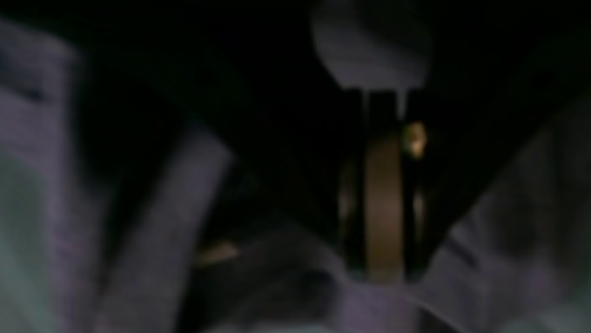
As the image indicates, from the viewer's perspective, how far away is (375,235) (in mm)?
90

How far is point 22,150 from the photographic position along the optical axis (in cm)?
19.2

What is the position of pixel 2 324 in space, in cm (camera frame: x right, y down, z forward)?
(-12.2, 6.8, 21.5)

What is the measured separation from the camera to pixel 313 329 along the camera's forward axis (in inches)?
9.49

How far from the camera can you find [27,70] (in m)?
0.185

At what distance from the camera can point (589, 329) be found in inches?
10.98

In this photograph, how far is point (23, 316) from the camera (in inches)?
8.49

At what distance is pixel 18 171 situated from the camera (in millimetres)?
199

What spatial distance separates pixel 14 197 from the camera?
0.659 feet

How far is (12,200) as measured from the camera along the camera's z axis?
0.201 meters
